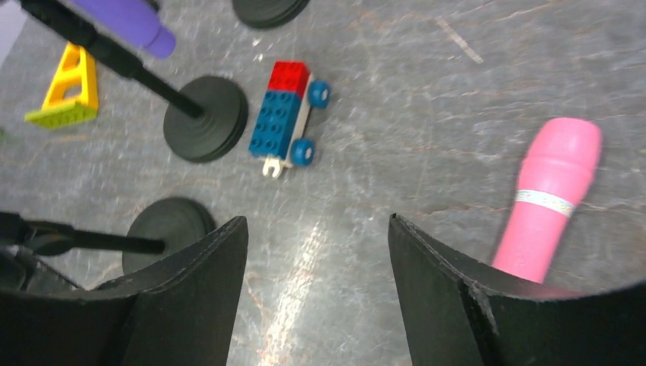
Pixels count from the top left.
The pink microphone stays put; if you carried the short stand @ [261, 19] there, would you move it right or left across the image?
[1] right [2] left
[1]
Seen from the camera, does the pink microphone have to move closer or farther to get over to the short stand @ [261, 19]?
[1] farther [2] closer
[1]
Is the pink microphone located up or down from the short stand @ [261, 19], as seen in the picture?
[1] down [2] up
[1]
